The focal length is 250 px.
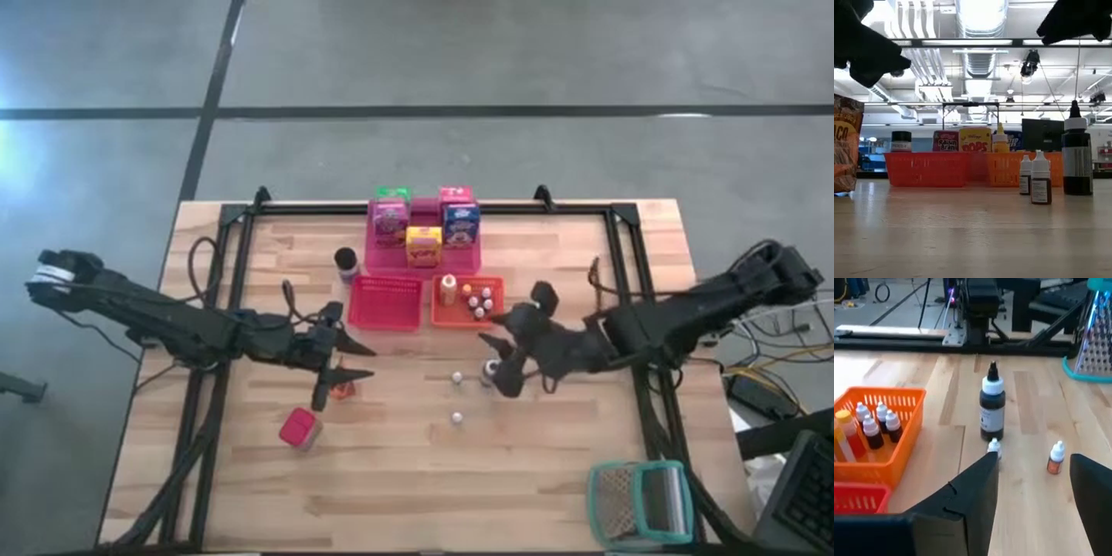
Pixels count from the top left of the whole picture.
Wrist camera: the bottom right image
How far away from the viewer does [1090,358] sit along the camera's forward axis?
1.627 feet

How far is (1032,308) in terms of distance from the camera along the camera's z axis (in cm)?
81.6

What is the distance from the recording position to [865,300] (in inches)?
157.38

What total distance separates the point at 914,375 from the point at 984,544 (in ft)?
1.629

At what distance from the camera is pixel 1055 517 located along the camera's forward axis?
10.54 inches

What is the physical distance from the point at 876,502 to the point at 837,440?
85 millimetres

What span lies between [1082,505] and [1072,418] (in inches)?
13.79

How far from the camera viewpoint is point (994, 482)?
9.0 cm

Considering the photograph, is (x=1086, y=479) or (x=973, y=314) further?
(x=973, y=314)

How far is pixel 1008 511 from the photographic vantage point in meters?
0.279

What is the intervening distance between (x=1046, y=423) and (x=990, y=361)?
0.257 meters

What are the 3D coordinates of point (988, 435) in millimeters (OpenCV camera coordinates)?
(23, 26, 365)

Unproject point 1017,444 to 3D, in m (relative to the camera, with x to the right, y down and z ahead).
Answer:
(0.066, 0.041, 0.366)

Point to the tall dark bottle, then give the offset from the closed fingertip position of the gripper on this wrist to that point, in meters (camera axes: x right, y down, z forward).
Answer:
[991,405], offset (-0.001, -0.036, 0.227)

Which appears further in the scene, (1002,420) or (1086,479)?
(1002,420)

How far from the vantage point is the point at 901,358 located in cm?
61.2

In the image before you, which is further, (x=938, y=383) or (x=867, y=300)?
(x=867, y=300)

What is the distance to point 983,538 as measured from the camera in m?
0.078
